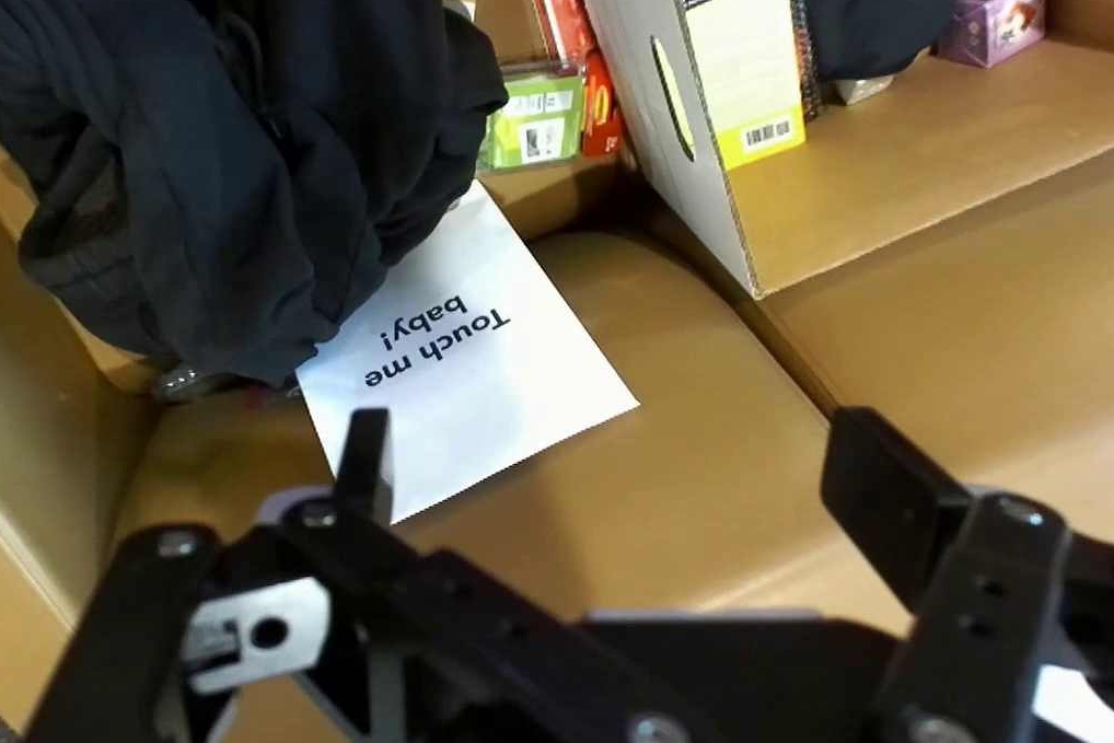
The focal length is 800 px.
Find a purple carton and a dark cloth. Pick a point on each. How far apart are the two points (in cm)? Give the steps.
Purple carton: at (996, 23), depth ≈ 69.8 cm
Dark cloth: at (874, 20), depth ≈ 70.3 cm
Offset across the image ≈ 10.3 cm
Depth offset = 70.3 − 69.8 = 0.5 cm
Distance = √(offset across the image² + depth offset²) = √(10.3² + 0.5²) = 10.3 cm
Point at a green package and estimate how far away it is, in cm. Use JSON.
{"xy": [538, 125], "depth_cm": 73.3}
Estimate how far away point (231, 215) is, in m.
0.529
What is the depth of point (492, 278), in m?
0.686
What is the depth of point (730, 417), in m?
0.568
